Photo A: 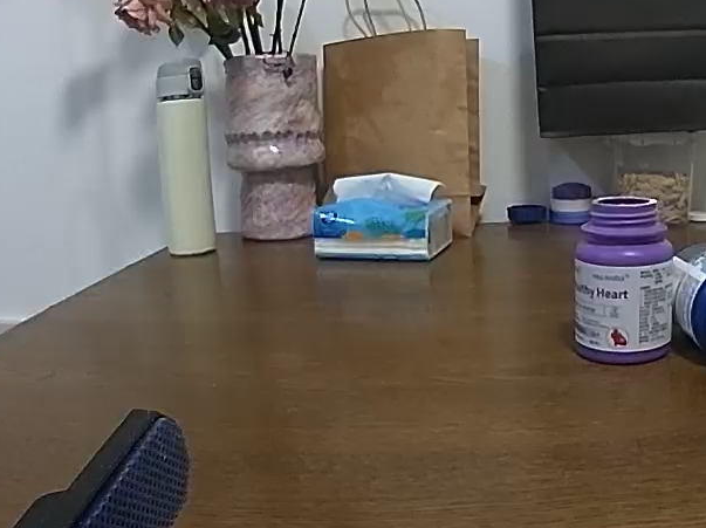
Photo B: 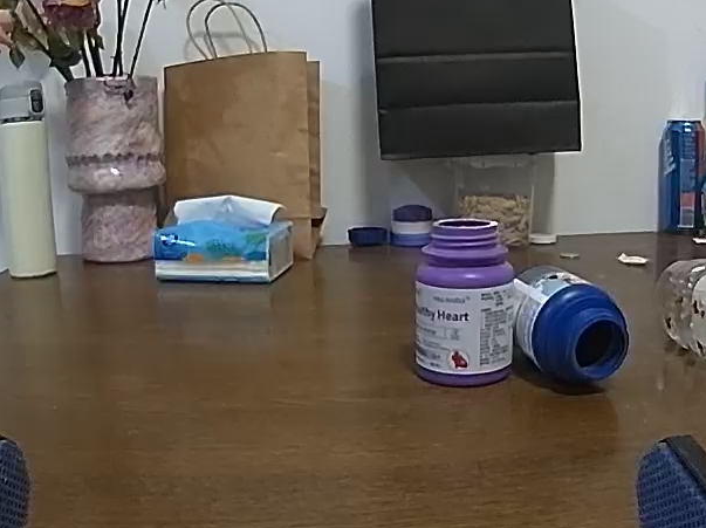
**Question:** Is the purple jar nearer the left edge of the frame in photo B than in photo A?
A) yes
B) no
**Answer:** A

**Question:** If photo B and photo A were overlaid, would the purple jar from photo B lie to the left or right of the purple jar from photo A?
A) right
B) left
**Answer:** B

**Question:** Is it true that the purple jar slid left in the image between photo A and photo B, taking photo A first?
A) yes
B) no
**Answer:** A

